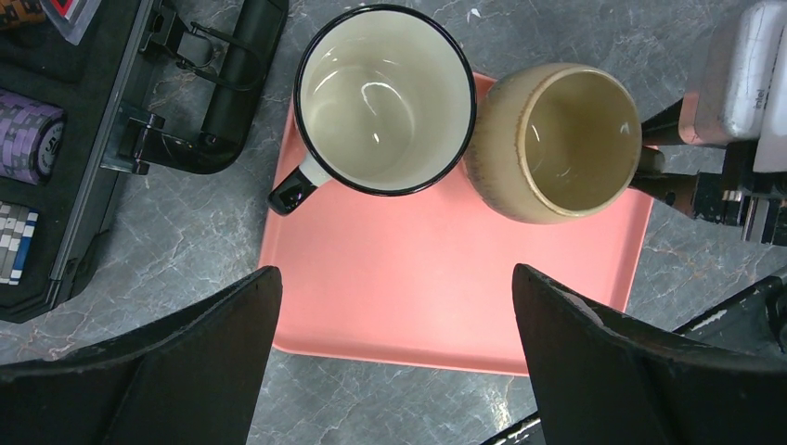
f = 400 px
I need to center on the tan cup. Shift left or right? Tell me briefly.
Right, judging by the image.
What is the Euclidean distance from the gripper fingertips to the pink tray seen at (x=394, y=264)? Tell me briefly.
15.1 centimeters away.
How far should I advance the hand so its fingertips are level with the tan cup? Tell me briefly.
Around 14.1 centimeters to go.
